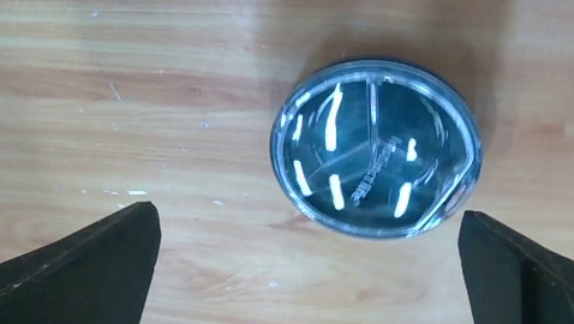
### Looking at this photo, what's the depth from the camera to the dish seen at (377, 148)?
About 17.8cm.

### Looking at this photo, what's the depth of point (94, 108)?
About 21.7cm.

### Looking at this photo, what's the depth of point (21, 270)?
About 9.9cm.

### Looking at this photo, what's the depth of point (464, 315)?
About 24.4cm.

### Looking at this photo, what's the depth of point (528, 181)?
About 19.4cm.

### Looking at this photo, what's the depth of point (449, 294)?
About 23.8cm.

